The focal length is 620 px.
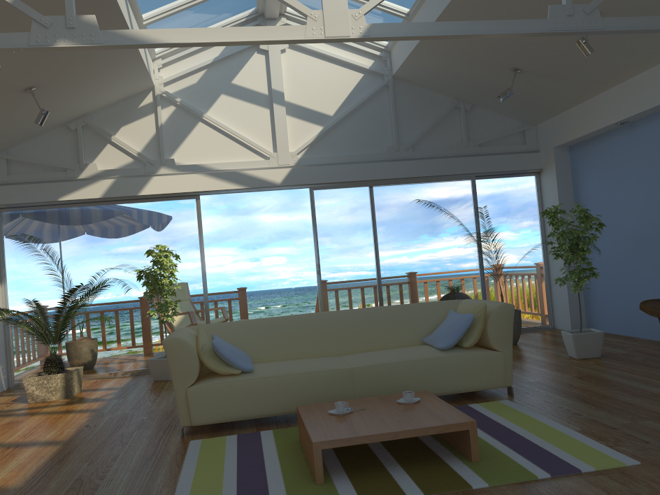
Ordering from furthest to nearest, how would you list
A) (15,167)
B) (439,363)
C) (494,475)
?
(15,167) → (439,363) → (494,475)

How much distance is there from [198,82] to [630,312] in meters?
5.42

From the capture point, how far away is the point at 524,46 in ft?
19.3

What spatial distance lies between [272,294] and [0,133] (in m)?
8.01

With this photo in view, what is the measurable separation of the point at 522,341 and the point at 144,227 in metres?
4.45

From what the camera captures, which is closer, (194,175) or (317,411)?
(317,411)

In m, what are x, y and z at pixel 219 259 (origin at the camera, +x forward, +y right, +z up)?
(13.59, -2.41, -0.27)

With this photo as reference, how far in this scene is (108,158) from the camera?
7037mm

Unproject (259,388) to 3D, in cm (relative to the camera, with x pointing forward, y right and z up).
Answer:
(404, -46, -92)

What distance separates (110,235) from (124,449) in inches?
145

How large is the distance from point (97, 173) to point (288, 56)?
8.48 ft

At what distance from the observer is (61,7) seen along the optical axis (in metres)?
4.63

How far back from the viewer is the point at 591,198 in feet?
23.1

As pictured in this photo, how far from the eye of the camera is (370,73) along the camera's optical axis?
24.7 feet

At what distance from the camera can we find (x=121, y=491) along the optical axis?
3061 mm

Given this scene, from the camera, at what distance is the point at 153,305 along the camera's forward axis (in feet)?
21.0

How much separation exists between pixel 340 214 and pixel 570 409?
404 cm

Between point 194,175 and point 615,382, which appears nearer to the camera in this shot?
point 615,382

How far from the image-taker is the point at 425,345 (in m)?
4.87

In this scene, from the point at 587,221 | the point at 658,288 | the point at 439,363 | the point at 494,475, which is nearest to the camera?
the point at 494,475

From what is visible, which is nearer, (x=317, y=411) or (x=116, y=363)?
(x=317, y=411)

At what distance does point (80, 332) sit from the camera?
22.7 feet

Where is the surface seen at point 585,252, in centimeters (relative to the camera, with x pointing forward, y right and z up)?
(544, 225, -4)
